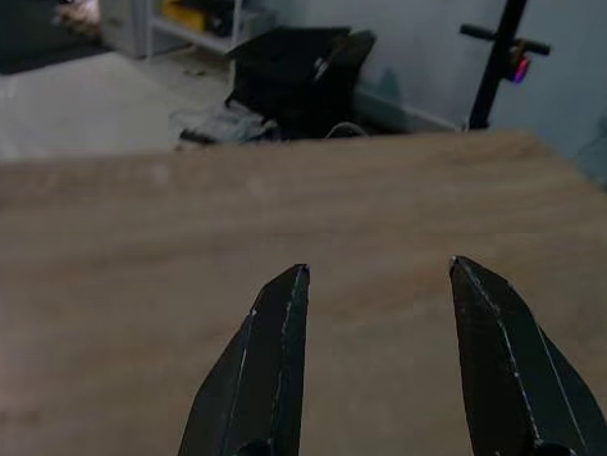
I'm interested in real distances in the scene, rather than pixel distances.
- how far the point at (537, 364) from the point at (588, 345)
- ~30.0 centimetres
- At what distance from the camera does the point at (588, 345) appear?
- I'd estimate 32.8 centimetres.
- Compared with the point at (226, 237), is the point at (537, 364) closer to the camera? Answer yes or no.
- yes
- From this vantage point, how far off is the point at (18, 290)?
- It's roughly 31.1 centimetres from the lens.
- what is distance of the point at (274, 282) to the camera
- 9.8 centimetres or so.
